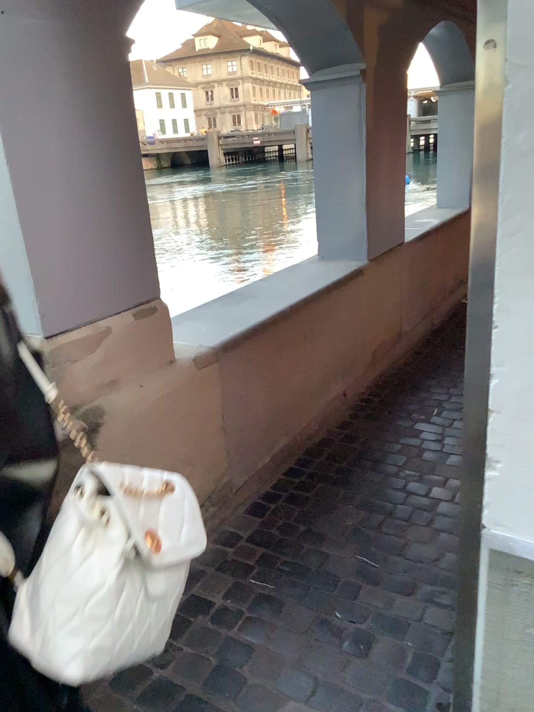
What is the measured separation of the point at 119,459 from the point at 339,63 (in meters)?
2.27

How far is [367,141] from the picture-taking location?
306 cm

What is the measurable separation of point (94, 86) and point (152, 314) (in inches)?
26.4

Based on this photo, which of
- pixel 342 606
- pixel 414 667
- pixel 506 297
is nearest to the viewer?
pixel 506 297

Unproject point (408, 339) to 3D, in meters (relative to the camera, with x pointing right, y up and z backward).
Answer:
(0.93, 0.06, -3.86)

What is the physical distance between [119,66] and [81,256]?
54 cm

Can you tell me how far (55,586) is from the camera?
71 cm

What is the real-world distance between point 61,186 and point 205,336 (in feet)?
2.71

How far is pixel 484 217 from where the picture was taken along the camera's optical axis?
853mm

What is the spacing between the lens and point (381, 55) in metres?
3.01

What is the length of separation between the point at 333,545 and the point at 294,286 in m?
1.24

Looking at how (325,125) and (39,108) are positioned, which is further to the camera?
(325,125)

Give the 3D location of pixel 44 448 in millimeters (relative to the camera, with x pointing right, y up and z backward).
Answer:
(-372, -167, -995)

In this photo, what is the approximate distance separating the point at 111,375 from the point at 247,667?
896 mm

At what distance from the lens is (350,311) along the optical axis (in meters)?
3.01

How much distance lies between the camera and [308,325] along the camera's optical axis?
8.71 feet

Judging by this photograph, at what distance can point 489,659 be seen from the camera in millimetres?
1078

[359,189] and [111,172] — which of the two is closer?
[111,172]

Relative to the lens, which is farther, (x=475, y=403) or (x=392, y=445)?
(x=392, y=445)

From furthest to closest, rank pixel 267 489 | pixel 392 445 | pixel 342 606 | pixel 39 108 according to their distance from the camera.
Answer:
1. pixel 392 445
2. pixel 267 489
3. pixel 342 606
4. pixel 39 108

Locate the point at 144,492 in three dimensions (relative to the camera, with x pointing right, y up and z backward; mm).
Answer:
(-167, -198, -815)

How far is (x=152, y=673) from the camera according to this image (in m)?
1.62

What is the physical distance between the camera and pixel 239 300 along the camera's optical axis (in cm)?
263
